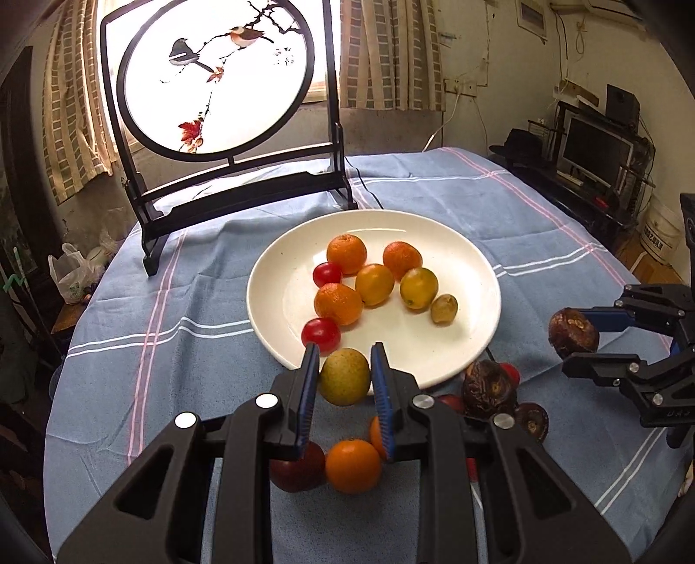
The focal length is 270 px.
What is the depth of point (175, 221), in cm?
37.5
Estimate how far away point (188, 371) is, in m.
0.210
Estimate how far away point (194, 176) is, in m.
0.342
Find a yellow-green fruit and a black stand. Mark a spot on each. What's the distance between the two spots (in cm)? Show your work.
Yellow-green fruit: pixel (345, 376), depth ~ 11.1 cm
Black stand: pixel (216, 78), depth ~ 25.9 cm
Gap across the image ~ 37.7 cm
Depth gap = 25.9 - 11.1 = 14.8 cm
Total distance = sqrt(gap across the image**2 + depth gap**2) = sqrt(37.7**2 + 14.8**2) = 40.5 cm
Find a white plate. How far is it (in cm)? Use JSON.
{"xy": [473, 260], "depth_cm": 27.7}
